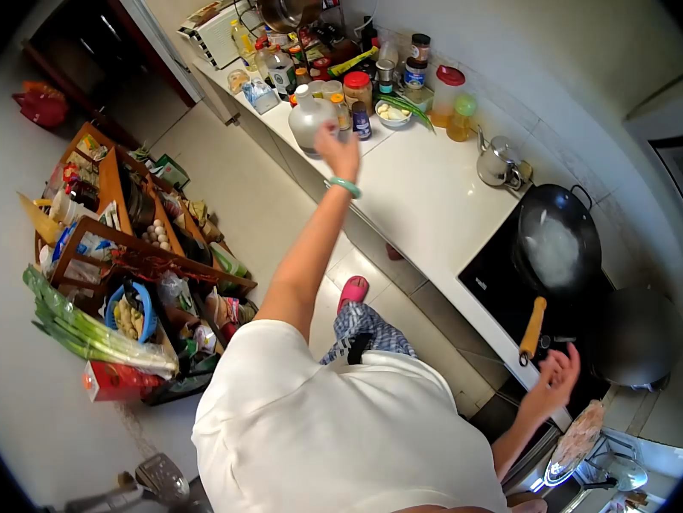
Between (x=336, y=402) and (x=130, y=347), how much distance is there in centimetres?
70.4

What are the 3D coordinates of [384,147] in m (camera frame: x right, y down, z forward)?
(0.141, -0.357, 0.802)

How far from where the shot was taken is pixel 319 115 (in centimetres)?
68.9

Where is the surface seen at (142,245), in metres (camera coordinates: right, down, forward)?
(-0.640, -0.032, 0.665)

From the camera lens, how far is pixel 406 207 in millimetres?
754

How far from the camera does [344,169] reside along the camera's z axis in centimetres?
46.2

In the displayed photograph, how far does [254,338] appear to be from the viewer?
23.5 centimetres

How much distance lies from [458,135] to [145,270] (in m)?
1.146

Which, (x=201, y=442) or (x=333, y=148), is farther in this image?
(x=333, y=148)

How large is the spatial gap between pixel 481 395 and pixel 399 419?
145.8cm

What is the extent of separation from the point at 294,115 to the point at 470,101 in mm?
543

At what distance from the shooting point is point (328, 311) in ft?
4.743

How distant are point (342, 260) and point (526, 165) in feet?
3.622

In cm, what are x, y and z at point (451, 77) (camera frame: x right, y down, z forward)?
(32.6, -53.1, 59.9)

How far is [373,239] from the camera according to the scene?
4.801 ft

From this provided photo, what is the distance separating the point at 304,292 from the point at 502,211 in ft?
2.214

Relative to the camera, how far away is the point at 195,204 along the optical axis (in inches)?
56.47

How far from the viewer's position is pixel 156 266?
2.354 feet

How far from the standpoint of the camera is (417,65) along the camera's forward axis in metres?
0.679
